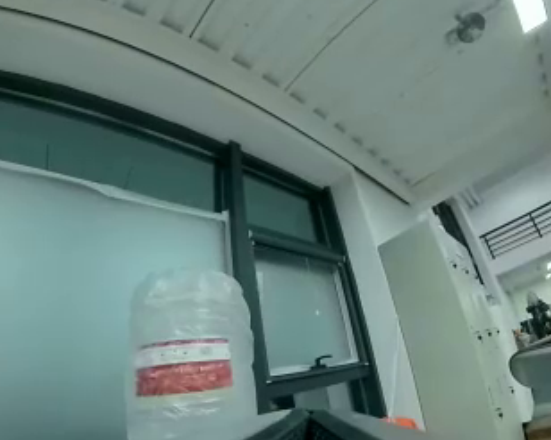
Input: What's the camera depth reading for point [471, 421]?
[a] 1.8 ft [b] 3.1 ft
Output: b
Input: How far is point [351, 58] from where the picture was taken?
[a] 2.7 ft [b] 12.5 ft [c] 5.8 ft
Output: c
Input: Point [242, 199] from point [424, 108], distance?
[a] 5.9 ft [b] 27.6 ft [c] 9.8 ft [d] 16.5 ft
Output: a
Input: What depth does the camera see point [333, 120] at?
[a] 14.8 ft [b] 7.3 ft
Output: b
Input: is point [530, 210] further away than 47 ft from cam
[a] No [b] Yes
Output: a
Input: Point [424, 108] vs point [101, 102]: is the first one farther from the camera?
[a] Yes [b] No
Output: a
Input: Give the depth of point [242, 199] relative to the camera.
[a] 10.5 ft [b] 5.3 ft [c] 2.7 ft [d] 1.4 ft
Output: b
